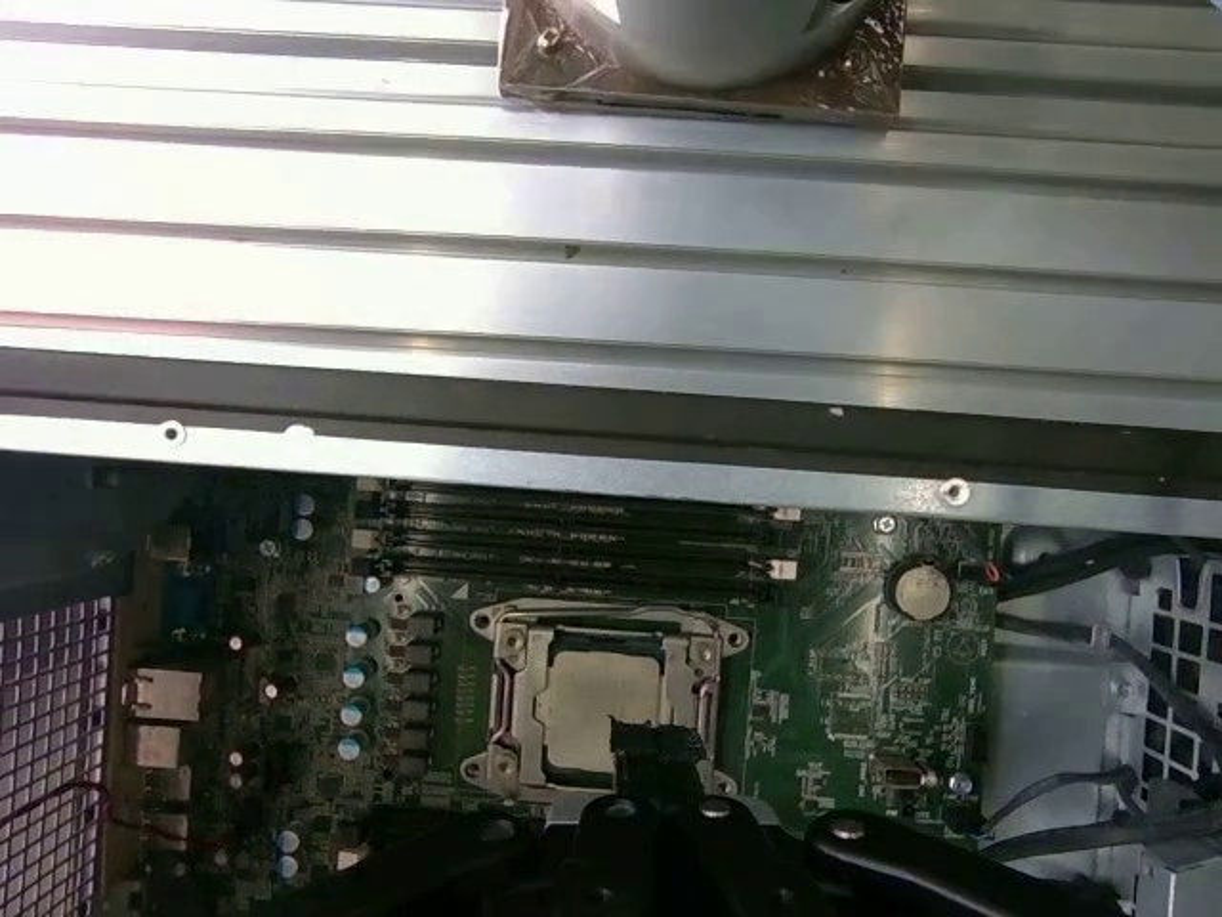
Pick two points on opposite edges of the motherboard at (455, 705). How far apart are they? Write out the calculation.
Real span ≈ 30.7 cm
Opposite edges: (129, 689), (983, 731)
Apparent span = √((983 - 129)² + (731 - 689)²) = 855 px
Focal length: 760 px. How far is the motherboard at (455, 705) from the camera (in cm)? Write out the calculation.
Distance from the camera = focal length × real span / apparent span = 760 × 30.7 / 855 = 27.3 cm
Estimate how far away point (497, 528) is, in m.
0.28
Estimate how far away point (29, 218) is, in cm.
31.2
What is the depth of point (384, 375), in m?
0.13
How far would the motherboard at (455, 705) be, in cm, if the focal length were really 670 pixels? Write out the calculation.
Distance from the camera = focal length × real span / apparent span = 670 × 30.7 / 855 = 24.1 cm
